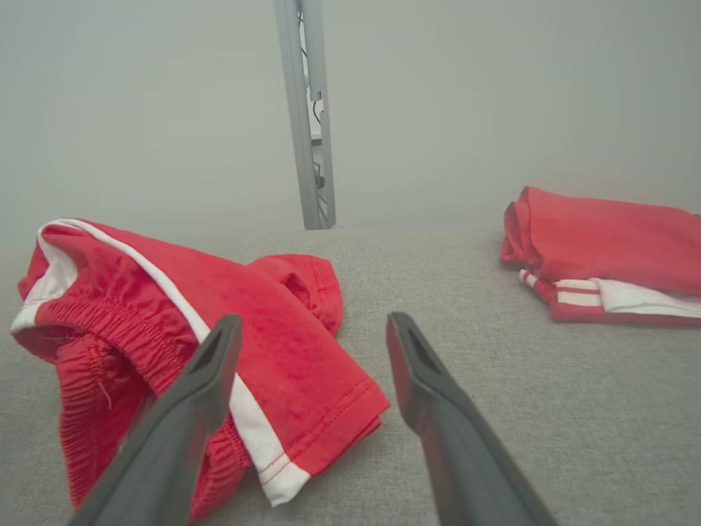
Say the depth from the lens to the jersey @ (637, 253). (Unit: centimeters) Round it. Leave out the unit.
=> 29
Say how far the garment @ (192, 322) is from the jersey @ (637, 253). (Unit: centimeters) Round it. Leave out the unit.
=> 32
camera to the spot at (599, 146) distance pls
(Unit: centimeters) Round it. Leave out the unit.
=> 71
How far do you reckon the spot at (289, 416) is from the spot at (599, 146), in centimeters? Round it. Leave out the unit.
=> 78
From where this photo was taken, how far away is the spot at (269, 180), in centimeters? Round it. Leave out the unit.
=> 75
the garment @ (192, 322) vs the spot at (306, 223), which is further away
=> spot at (306, 223)
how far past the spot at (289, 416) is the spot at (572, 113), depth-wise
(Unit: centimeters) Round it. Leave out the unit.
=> 52
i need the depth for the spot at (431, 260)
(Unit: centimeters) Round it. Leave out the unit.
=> 36
